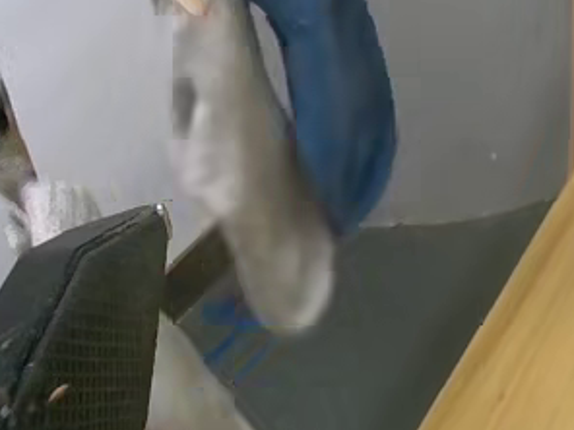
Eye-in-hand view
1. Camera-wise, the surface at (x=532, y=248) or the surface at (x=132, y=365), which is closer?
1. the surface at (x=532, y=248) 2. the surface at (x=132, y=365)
2
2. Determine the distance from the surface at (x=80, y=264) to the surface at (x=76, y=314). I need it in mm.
8 millimetres
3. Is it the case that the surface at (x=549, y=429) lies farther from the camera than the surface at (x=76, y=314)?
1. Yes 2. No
1
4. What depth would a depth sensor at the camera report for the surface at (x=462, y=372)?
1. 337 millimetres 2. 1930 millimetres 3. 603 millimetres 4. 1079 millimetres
1
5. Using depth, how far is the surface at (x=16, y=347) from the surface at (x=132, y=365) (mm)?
24 millimetres
